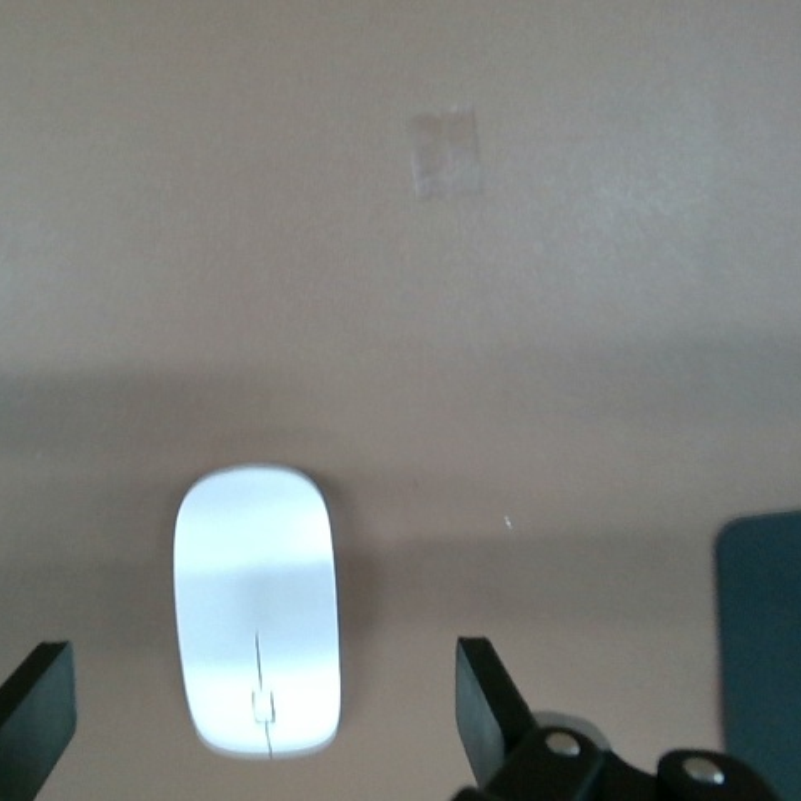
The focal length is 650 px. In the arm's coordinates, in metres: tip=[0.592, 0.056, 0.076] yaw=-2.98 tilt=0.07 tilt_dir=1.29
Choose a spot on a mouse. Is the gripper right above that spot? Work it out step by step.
Mouse: pixel (259, 608)
Going straight down, the gripper lands at: (286, 551)
Gap right in the image ≈ -0.010 m
Gap up in the image ≈ -0.022 m
Image right, in the arm's axes = (cos(yaw), sin(yaw)) = (cos(-2.98), sin(-2.98)) = (-0.987, -0.161)
Image up, in the arm's axes = (-sin(yaw), cos(yaw)) = (0.161, -0.987)
Move = gap right · image right + gap up · image up = -0.010 · (-0.987, -0.161) + (-0.022) · (0.161, -0.987) = (0.006, 0.023) m
New position = tip + move = (0.592, 0.056) + (0.006, 0.023) = (0.598, 0.079) m
Length of the move = √(0.006² + 0.023²) = 0.024 m
Lined up (within 0.02 m)? 0.024 ≥ 0.02, so no
